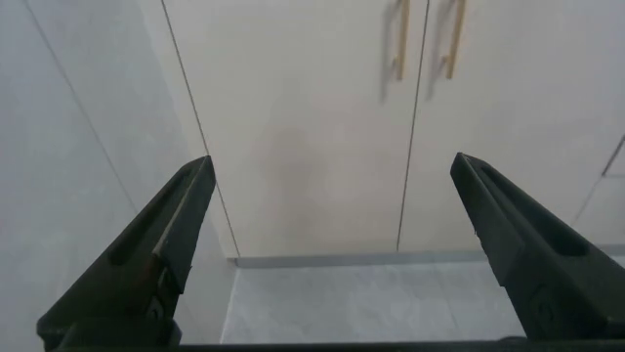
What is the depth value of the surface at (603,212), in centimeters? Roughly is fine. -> That's 73 cm.
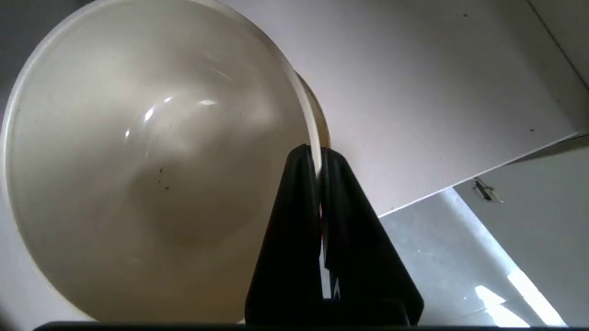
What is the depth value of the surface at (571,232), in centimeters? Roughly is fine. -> That's 27 cm.
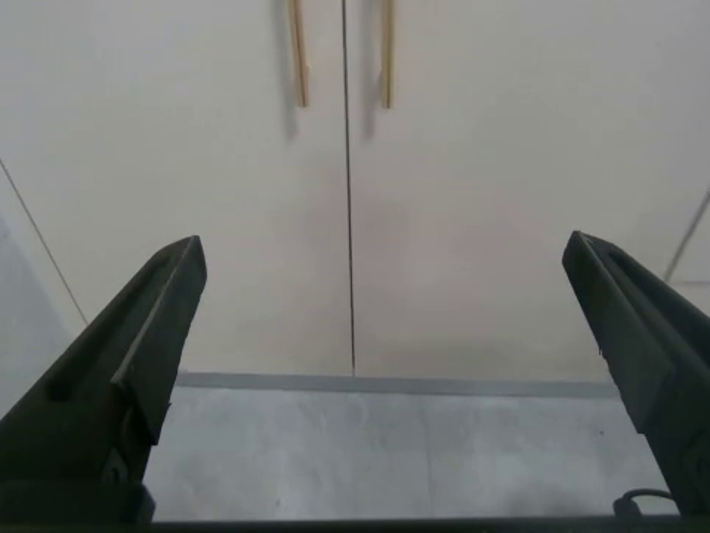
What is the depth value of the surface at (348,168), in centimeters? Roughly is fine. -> That's 52 cm.
